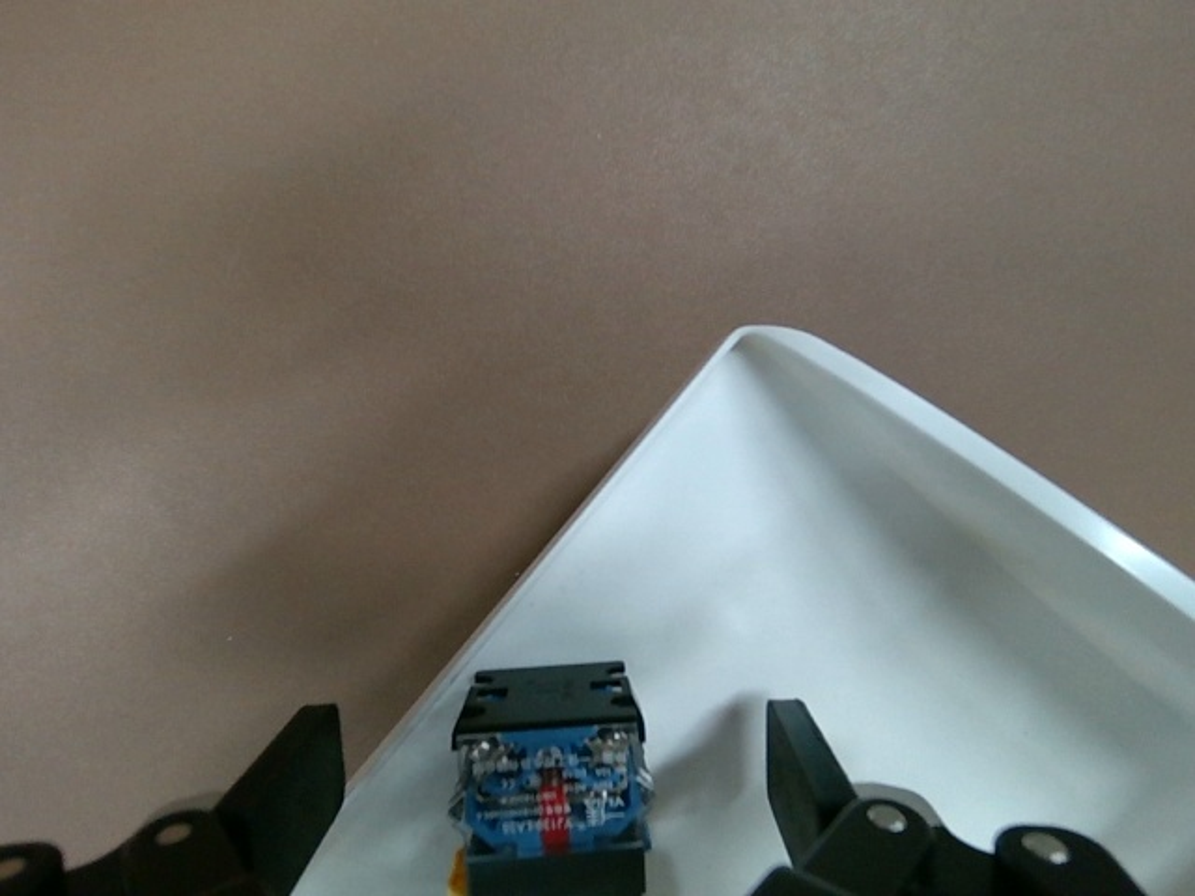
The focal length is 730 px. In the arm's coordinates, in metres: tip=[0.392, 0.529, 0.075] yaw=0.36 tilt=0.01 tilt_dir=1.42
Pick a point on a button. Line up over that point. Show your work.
Button: at (553, 758)
Spot straight below the gripper: (554, 713)
Offset right in the picture ≈ 0.002 m
Offset up in the picture ≈ 0.008 m, after correcting for the viewing angle (in raw pixels, the point is below the landing spot)
Picture right, in the arm's axes = (cos(yaw), sin(yaw)) = (cos(0.36), sin(0.36)) = (0.936, 0.352)
Picture up, in the arm's axes = (-sin(yaw), cos(yaw)) = (-0.352, 0.936)
Move = offset right × picture right + offset up × picture up = 0.002 × (0.936, 0.352) + 0.008 × (-0.352, 0.936) = (-0.001, 0.008) m
New position = tip + move = (0.392, 0.529) + (-0.001, 0.008) = (0.391, 0.537) m
Length of the move = √((-0.001)² + 0.008²) = 0.008 m
Lined up already (within 0.02 m)? 0.008 < 0.02, so yes
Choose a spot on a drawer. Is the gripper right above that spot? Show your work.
Drawer: at (897, 616)
Spot straight below the gripper: (554, 713)
Offset right in the picture ≈ 0.083 m
Offset up in the picture ≈ 0.018 m
Picture right, in the arm's axes = (cos(yaw), sin(yaw)) = (cos(0.36), sin(0.36)) = (0.936, 0.352)
Picture up, in the arm's axes = (-sin(yaw), cos(yaw)) = (-0.352, 0.936)
Move = offset right × picture right + offset up × picture up = 0.083 × (0.936, 0.352) + 0.018 × (-0.352, 0.936) = (0.071, 0.046) m
New position = tip + move = (0.392, 0.529) + (0.071, 0.046) = (0.463, 0.575) m
Length of the move = √(0.071² + 0.046²) = 0.085 m
Lined up (within 0.02 m)? 0.085 ≥ 0.02, so no
